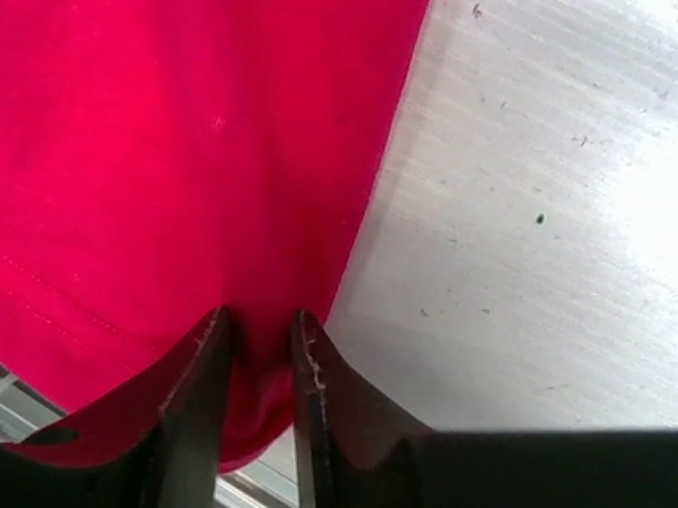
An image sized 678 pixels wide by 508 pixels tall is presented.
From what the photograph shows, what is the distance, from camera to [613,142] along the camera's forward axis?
12.3 cm

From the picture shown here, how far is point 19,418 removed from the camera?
218mm

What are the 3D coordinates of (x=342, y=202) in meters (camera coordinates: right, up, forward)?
(0.000, 0.011, 0.138)

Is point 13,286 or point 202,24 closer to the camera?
point 202,24

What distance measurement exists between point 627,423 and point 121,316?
0.125m

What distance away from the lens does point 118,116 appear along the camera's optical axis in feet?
0.464

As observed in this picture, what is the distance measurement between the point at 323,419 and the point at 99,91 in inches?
3.89

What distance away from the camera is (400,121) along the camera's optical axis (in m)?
0.134

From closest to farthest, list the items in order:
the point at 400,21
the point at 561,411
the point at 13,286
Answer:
the point at 400,21 < the point at 561,411 < the point at 13,286

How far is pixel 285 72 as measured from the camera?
128 mm

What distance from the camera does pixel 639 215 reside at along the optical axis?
126 millimetres

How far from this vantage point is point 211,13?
4.87 inches

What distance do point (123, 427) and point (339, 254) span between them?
7.6 centimetres

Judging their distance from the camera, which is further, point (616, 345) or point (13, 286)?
point (13, 286)

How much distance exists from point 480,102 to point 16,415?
0.637 ft

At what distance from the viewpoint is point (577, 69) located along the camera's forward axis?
0.120 meters

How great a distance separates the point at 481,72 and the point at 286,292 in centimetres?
6.3

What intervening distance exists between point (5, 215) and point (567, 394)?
14.8cm

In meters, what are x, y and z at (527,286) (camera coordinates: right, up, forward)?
(0.041, -0.007, 0.138)

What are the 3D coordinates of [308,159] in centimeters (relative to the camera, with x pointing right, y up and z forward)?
(-0.7, 2.0, 13.4)

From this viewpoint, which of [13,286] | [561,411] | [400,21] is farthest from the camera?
[13,286]

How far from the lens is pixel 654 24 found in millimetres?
114

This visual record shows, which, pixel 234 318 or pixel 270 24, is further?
pixel 234 318
